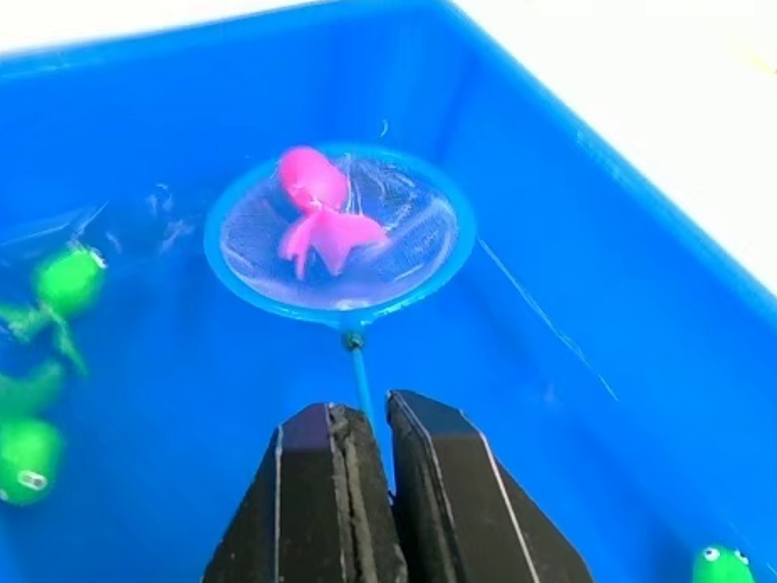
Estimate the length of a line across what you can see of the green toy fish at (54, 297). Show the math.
True span ≈ 3.1 cm
Endpoints: (32, 338), (81, 248)
Apparent span = √((81 - 32)² + (338 - 248)²) = 102 px
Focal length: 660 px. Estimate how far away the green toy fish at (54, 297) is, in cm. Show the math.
Distance = focal length · true span / apparent span = 660 · 3.1 / 102 = 20.1 cm
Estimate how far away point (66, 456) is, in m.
0.18
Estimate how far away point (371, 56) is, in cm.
23.4
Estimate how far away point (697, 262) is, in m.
0.17
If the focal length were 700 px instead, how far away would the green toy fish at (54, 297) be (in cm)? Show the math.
Distance = focal length · true span / apparent span = 700 · 3.1 / 102 = 21.3 cm
